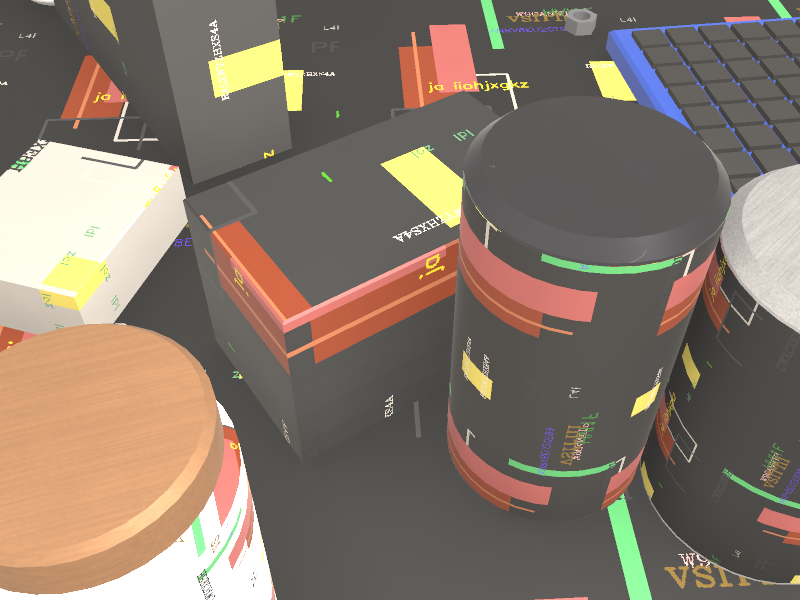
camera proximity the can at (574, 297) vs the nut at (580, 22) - the can
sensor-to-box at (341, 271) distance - 25.5 cm
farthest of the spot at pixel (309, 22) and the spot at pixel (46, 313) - the spot at pixel (309, 22)
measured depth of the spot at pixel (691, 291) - 21.0 cm
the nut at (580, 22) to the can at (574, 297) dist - 33.8 cm
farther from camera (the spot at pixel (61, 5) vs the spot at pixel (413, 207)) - the spot at pixel (61, 5)
